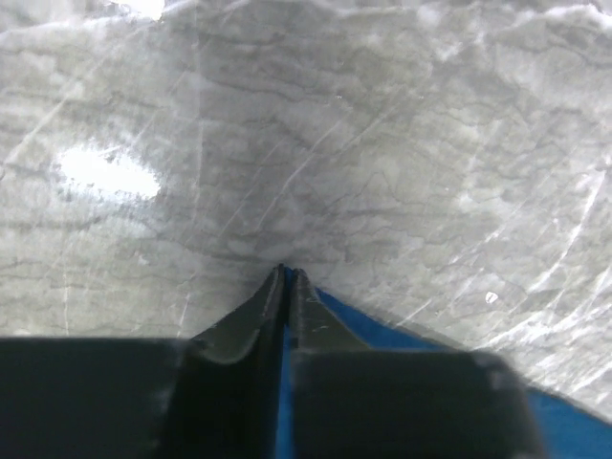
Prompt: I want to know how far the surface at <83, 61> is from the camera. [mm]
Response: 106 mm.

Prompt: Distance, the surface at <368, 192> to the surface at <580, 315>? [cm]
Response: 15.5 cm.

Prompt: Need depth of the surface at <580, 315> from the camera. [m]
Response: 0.205 m.

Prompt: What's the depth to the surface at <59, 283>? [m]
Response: 0.135 m.

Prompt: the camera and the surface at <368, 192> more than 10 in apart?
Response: No.

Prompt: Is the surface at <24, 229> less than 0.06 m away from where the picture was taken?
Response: No.

